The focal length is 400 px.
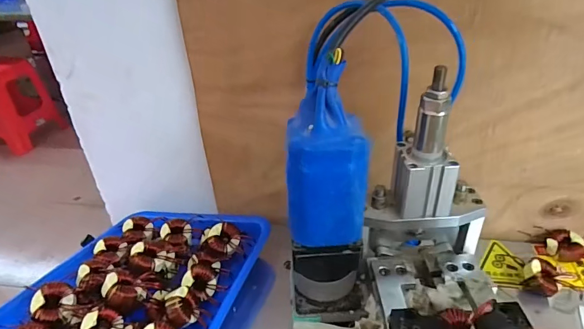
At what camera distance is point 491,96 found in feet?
1.403

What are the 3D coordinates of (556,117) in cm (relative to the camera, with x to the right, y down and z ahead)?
(28.4, -5.1, 43.3)

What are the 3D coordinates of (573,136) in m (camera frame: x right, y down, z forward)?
(0.310, -0.031, 0.445)

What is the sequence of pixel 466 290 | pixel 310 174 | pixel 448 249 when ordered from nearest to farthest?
pixel 310 174
pixel 466 290
pixel 448 249

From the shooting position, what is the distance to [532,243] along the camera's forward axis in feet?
1.708

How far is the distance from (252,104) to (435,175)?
24.6 centimetres

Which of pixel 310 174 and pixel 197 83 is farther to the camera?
pixel 197 83

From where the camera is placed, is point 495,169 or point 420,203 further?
point 495,169

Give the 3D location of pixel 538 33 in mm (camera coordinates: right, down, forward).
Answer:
(235, -124, 385)

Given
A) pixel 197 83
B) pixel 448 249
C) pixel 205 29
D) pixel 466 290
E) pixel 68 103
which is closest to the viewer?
pixel 466 290

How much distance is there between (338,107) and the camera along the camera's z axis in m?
0.293

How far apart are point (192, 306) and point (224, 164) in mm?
190

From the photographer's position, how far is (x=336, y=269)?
0.342 metres

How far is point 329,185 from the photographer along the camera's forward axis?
29.6 centimetres

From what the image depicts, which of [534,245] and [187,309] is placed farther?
[534,245]

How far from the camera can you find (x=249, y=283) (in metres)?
0.486

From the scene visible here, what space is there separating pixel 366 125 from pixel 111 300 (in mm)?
339

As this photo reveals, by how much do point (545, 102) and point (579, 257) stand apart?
0.202m

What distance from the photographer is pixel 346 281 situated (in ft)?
1.232

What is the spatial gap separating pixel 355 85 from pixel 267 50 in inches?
4.41

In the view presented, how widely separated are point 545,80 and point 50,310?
55.5 centimetres

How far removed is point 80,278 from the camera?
0.453 meters

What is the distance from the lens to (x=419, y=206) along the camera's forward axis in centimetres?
35.3
